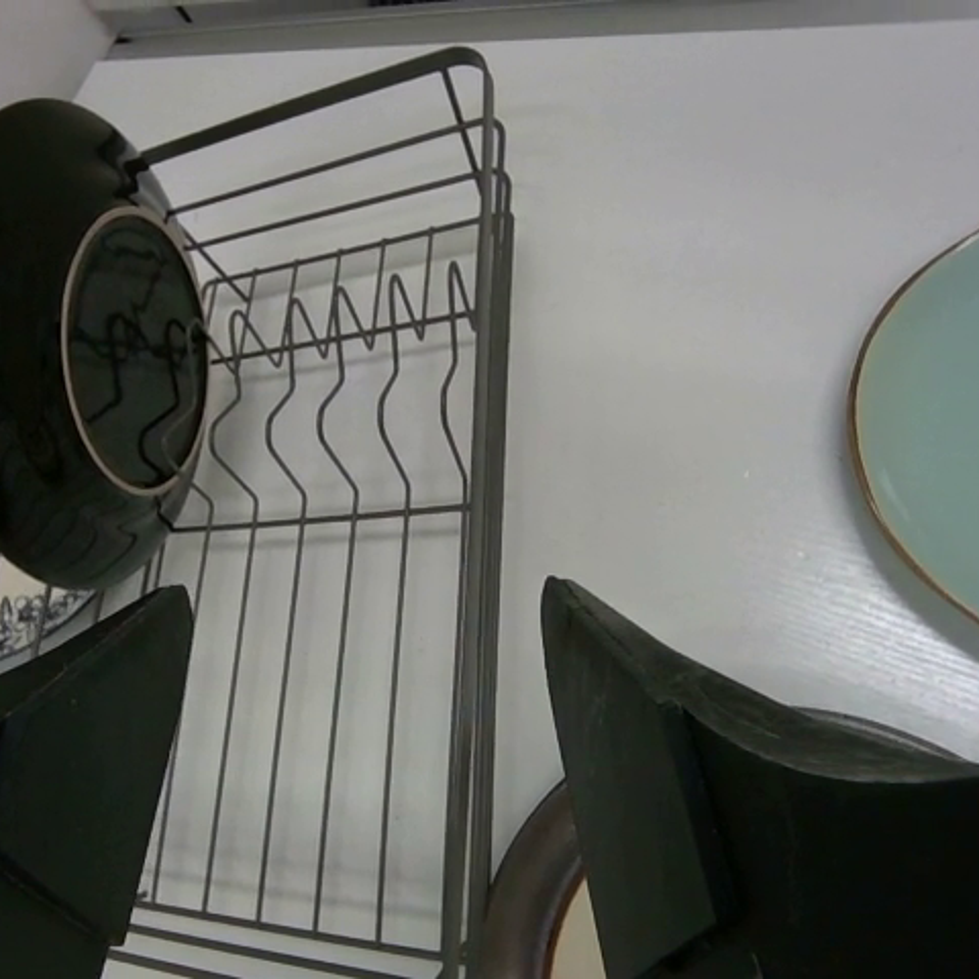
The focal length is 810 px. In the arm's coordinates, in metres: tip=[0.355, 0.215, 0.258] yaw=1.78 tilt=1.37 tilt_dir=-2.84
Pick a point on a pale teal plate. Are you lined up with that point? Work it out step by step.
Pale teal plate: pixel (961, 431)
Where the gripper would land if lowered straight down: (616, 767)
Offset right in the image ≈ 0.156 m
Offset up in the image ≈ 0.115 m
Image right, in the arm's axes = (cos(yaw), sin(yaw)) = (cos(1.78), sin(1.78)) = (-0.208, 0.978)
Image up, in the arm's axes = (-sin(yaw), cos(yaw)) = (-0.978, -0.208)
Move = offset right × image right + offset up × image up = 0.156 × (-0.208, 0.978) + 0.115 × (-0.978, -0.208) = (-0.145, 0.129) m
Target = tip + move = (0.355, 0.215) + (-0.145, 0.129) = (0.210, 0.344) m
Distance to move = √((-0.145)² + 0.129²) = 0.194 m
Lined up (within 0.02 m)? 0.194 ≥ 0.02, so no
